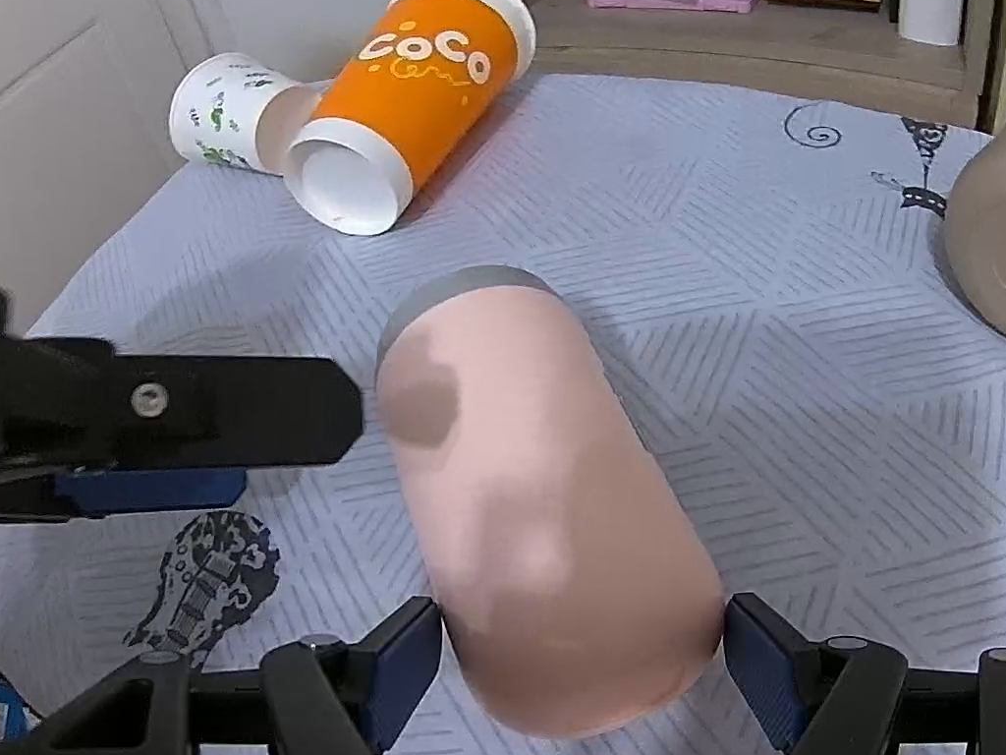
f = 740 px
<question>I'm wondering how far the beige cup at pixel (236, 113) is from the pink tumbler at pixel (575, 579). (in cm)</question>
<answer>34.0 cm</answer>
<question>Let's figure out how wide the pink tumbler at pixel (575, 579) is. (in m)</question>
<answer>0.048 m</answer>
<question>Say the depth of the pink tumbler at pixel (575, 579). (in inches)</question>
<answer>4.9 in</answer>
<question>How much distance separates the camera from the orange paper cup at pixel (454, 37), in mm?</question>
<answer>301 mm</answer>
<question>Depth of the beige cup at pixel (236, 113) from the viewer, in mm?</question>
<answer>330 mm</answer>
